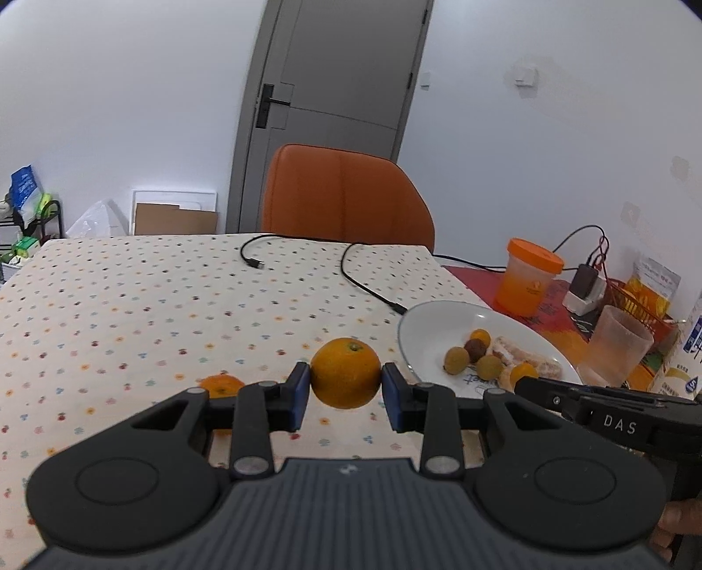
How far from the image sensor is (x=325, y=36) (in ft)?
4.284

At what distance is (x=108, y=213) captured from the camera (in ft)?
4.054

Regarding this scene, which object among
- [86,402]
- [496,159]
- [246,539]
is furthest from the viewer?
[496,159]

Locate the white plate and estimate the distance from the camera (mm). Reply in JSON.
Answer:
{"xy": [430, 320], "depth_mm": 344}

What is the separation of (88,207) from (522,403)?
6.482ft

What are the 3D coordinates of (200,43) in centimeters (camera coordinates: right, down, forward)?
(-73.6, -123.7, 113.1)

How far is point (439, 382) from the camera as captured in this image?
288 millimetres

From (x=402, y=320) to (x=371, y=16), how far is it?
5.990 ft

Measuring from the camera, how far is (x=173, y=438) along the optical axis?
0.063m

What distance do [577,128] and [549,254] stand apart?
2.064ft

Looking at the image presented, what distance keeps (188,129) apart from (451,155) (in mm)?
1286

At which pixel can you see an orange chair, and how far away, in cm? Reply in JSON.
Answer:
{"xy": [346, 197], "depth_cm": 74.8}

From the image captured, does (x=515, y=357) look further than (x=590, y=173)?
No

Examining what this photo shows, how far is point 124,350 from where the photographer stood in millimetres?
237

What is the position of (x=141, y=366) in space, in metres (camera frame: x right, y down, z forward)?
(-0.173, 0.061, 0.229)

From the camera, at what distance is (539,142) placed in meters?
0.881

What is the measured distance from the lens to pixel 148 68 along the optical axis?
1100mm

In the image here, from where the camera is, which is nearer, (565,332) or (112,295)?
(112,295)

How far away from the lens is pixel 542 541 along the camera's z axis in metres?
0.034
